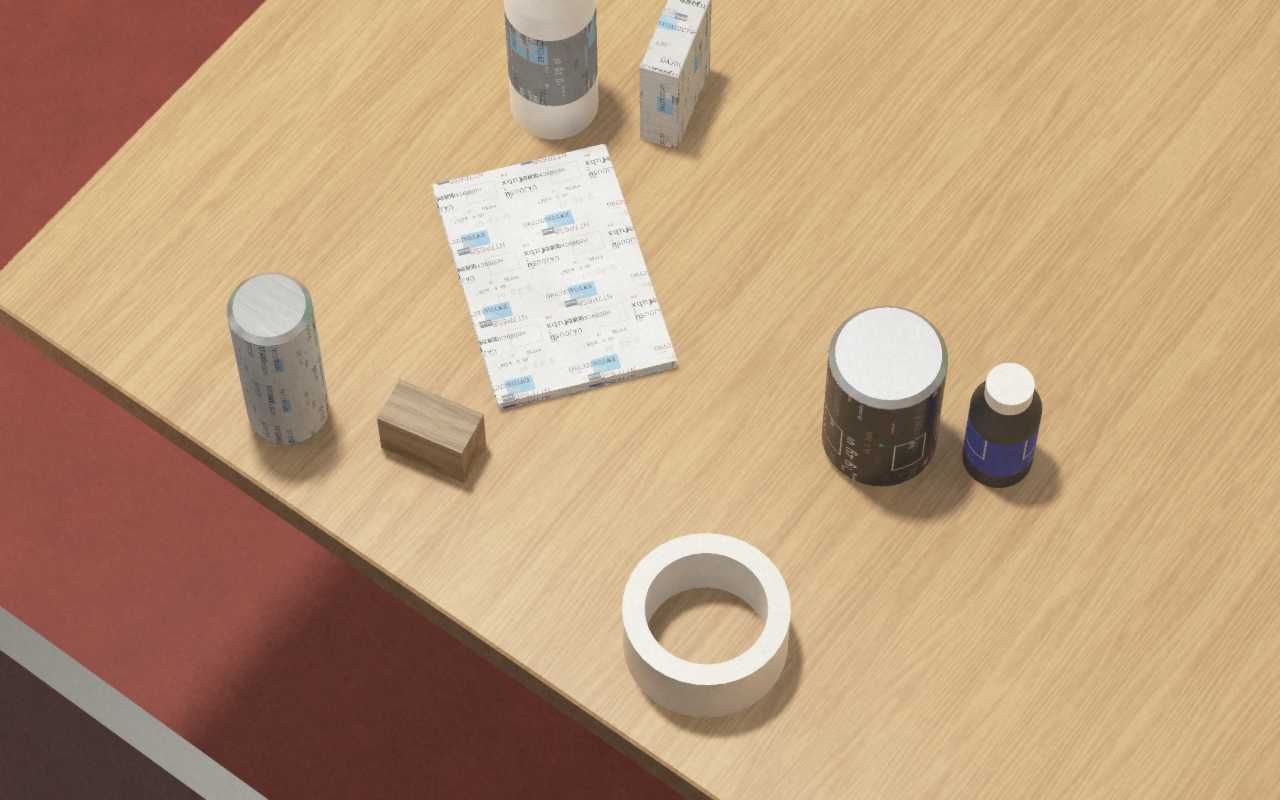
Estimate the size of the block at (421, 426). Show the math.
Actual size ~ 6.8 cm
Opposite edges: (382, 410), (481, 451)
Apparent size = sqrt((481 - 382)**2 + (451 - 410)**2) = 107 px
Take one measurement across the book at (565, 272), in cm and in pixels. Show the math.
Actual size ~ 12.1 cm
Opposite edges: (466, 302), (640, 250)
Apparent size = sqrt((640 - 466)**2 + (302 - 250)**2) = 182 px
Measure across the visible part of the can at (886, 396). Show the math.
Actual size ~ 7.2 cm
Opposite edges: (826, 387), (941, 404)
Apparent size = sqrt((941 - 826)**2 + (404 - 387)**2) = 116 px
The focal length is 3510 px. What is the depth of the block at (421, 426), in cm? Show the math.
Distance = focal length * actual size / apparent size = 3510 * 6.8 / 107 = 223.1 cm
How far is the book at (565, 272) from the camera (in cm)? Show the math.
Distance = focal length * actual size / apparent size = 3510 * 12.1 / 182 = 233.4 cm
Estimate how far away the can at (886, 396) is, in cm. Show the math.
Distance = focal length * actual size / apparent size = 3510 * 7.2 / 116 = 217.9 cm
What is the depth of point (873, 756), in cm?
215.5
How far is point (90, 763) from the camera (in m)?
2.004
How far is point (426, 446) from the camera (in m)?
2.229
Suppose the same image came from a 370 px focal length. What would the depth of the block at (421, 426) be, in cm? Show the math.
Distance = focal length * actual size / apparent size = 370 * 6.8 / 107 = 23.5 cm
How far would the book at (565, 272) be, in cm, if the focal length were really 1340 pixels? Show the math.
Distance = focal length * actual size / apparent size = 1340 * 12.1 / 182 = 89.1 cm
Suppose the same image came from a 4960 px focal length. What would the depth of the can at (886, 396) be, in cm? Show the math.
Distance = focal length * actual size / apparent size = 4960 * 7.2 / 116 = 307.9 cm
